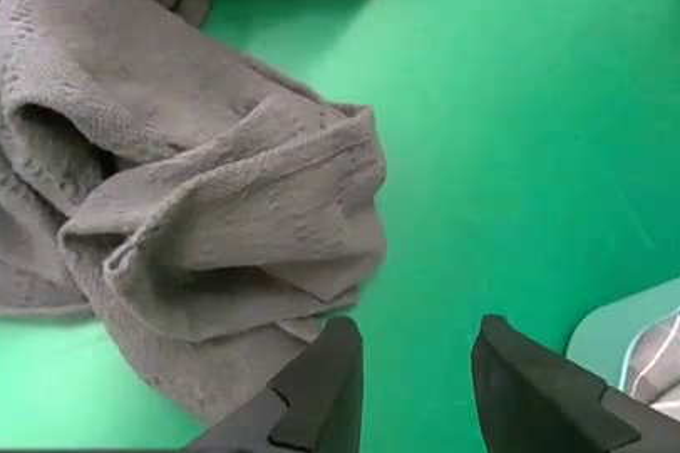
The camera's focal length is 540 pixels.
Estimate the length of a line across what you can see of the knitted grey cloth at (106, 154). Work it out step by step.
Physical size ≈ 18.2 cm
Opposite edges: (48, 313), (161, 7)
Apparent size = √((161 − 48)² + (313 − 7)²) = 326 px
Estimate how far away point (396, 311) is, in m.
0.342
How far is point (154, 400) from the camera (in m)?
0.295
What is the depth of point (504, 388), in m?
0.084
